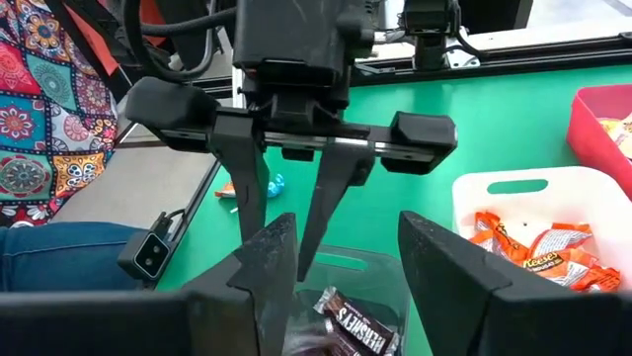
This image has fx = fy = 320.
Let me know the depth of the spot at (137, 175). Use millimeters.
2041 millimeters
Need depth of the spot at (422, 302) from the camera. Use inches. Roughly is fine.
3 inches
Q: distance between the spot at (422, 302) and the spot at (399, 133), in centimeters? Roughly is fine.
11 centimeters
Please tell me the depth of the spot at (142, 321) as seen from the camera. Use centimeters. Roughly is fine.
3 centimeters
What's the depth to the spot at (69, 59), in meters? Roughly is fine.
2.29 meters
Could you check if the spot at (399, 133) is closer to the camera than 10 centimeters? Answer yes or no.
no
